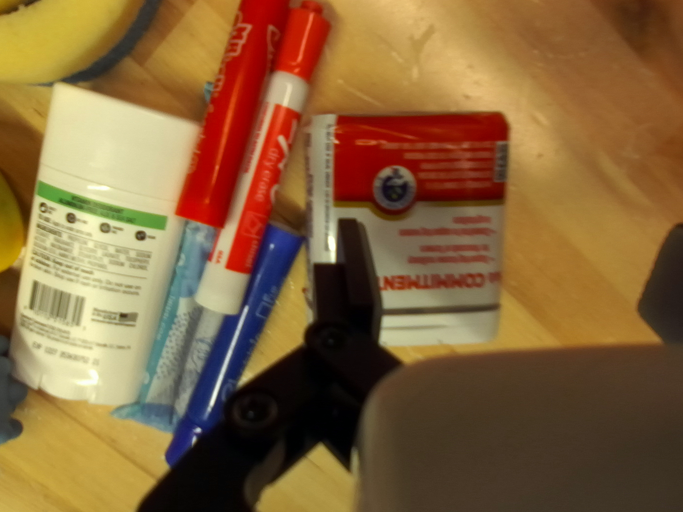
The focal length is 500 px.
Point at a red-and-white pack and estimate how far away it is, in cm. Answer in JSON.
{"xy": [434, 233], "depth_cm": 17.3}
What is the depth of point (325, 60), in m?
0.201
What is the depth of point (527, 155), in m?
0.213
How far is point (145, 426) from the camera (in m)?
0.231
